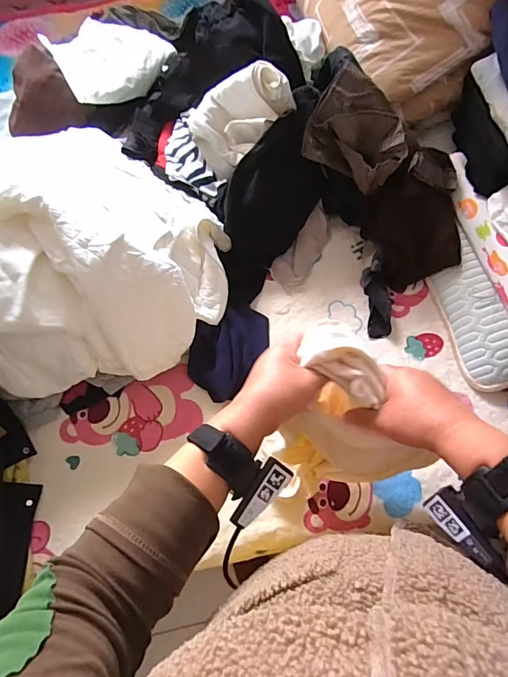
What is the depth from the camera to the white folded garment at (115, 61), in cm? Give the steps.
Edge pixels: (45, 47), (175, 47)
True size across the view ≈ 32.6 cm
Size in pixels = 175 − 45 = 130 px
Focal length ≈ 420 px
Distance from the camera = focal length × true size / size in pixels = 420 × 32.6 / 130 = 105.3 cm
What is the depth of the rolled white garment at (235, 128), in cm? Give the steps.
Edge pixels: (279, 70), (201, 155)
True size across the view ≈ 25.3 cm
Size in pixels = √((279 − 201)² + (155 − 70)²) = 115 px
Distance from the camera = focal length × true size / size in pixels = 420 × 25.3 / 115 = 92.4 cm
